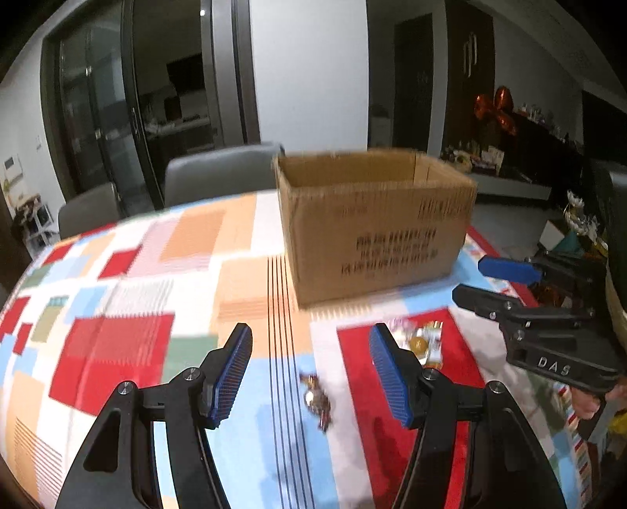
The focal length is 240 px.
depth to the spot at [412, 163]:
0.35m.
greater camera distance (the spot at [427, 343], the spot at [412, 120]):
The spot at [412, 120].
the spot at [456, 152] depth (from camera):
1.77m.
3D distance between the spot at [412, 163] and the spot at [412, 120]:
2.84m.
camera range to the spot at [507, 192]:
1.91m.
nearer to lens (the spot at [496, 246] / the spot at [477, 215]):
The spot at [496, 246].
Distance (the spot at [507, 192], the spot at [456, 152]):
0.86m.
